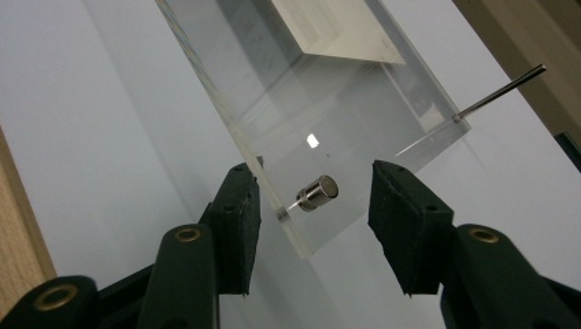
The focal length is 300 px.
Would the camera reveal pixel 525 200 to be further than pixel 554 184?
No

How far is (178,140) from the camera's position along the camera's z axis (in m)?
0.139

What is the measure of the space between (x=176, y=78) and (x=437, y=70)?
0.246 m

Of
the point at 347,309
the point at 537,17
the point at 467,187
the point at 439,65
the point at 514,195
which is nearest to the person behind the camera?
the point at 347,309

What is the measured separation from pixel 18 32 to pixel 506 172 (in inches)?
13.60

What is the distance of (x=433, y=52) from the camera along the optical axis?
0.985ft

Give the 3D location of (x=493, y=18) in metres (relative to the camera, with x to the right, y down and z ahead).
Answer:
(0.818, -0.584, 1.185)

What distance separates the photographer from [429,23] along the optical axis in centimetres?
33.0

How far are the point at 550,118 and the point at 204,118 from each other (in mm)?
1479

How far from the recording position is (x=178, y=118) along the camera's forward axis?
144mm

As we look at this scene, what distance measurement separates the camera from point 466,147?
0.249 meters

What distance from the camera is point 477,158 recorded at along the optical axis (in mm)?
249

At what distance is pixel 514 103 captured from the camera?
14.03 inches

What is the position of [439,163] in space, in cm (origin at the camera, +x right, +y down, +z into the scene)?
(11.0, 0.0, 22.0)

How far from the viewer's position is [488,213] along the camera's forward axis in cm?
22.0

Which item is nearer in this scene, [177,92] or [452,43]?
[177,92]

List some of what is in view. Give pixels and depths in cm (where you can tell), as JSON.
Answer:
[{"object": "bare thin pin", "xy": [500, 92], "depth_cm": 23.4}, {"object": "short silver cap", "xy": [318, 192]}]

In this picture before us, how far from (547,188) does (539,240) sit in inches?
3.36
